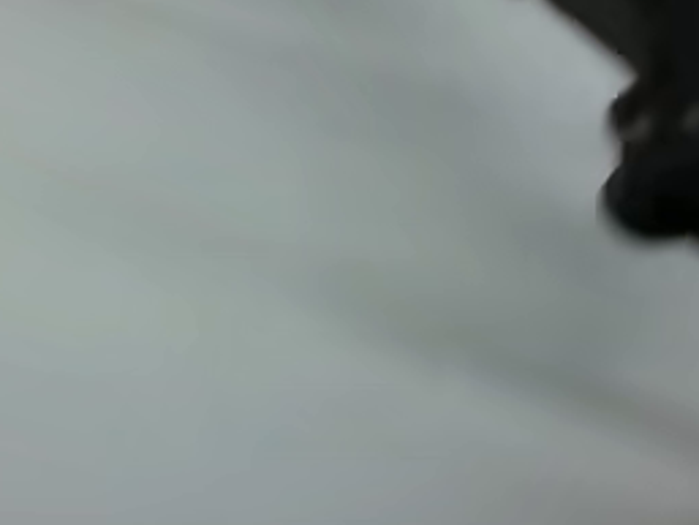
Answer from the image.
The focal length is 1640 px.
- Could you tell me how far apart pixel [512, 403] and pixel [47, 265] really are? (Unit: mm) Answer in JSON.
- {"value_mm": 127}
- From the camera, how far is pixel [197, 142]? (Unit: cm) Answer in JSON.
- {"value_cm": 48.4}
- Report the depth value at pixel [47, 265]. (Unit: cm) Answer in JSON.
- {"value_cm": 43.0}
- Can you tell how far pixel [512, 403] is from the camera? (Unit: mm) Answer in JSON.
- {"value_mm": 432}
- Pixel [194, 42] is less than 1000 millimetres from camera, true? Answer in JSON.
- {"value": true}
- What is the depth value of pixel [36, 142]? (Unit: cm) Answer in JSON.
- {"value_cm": 46.6}
